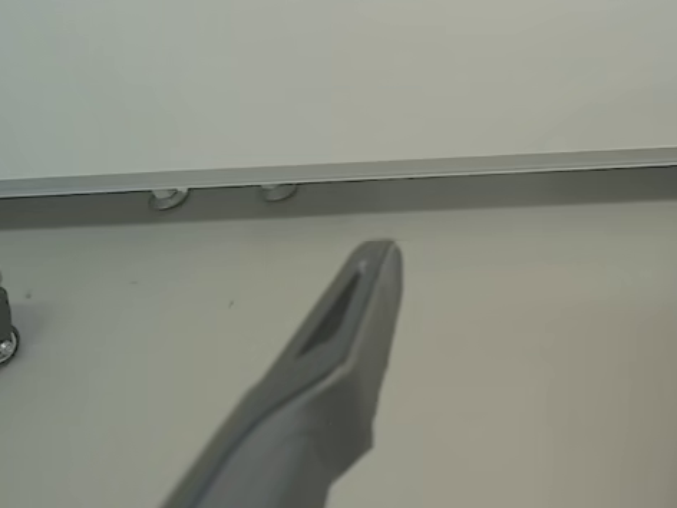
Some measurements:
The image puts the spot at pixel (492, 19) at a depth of 500 mm.
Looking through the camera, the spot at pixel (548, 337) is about 542 mm away.
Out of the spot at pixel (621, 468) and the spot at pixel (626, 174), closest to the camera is the spot at pixel (621, 468).
